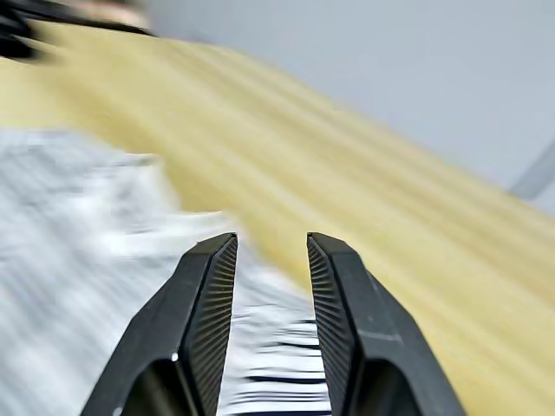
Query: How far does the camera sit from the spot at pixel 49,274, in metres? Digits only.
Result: 0.171
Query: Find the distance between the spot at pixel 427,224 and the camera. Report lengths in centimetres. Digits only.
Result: 40.2
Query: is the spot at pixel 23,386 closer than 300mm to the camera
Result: Yes
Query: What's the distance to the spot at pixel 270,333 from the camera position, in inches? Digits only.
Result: 7.1
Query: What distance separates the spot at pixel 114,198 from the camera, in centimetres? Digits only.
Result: 23.4
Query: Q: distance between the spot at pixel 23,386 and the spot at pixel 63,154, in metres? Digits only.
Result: 0.209
